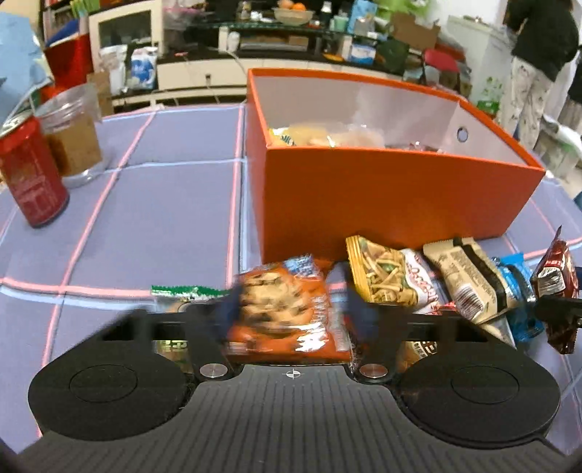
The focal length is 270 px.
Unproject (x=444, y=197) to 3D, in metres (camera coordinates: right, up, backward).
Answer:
(0.109, 0.022, -0.179)

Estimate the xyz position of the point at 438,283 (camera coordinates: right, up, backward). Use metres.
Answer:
(0.120, -0.048, -0.205)

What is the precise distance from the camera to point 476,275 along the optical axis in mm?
184

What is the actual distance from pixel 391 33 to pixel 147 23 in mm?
1426

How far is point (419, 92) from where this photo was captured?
284 mm

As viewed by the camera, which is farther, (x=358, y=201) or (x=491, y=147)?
(x=491, y=147)

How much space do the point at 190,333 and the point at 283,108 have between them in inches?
10.05

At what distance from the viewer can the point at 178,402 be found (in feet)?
0.151

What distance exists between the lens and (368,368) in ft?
0.201

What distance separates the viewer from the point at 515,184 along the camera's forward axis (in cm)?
18.9

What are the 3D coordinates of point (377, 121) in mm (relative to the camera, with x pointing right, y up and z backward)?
(99, 131, -307)

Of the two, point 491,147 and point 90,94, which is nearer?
point 90,94

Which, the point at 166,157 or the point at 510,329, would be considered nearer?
the point at 510,329

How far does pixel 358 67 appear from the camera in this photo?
1261 mm

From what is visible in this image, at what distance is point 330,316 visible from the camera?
122 mm

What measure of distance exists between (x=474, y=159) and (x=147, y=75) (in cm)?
154.5

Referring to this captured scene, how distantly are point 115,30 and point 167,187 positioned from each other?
156.9cm

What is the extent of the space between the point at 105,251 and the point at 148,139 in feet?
0.629

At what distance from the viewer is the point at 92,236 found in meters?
0.197

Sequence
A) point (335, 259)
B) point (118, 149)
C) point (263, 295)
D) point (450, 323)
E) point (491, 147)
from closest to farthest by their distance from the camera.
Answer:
point (450, 323) → point (263, 295) → point (335, 259) → point (491, 147) → point (118, 149)

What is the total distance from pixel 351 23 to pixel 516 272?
59.53 inches

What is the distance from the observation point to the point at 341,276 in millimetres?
202

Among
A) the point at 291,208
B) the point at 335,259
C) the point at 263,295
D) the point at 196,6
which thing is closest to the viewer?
the point at 263,295
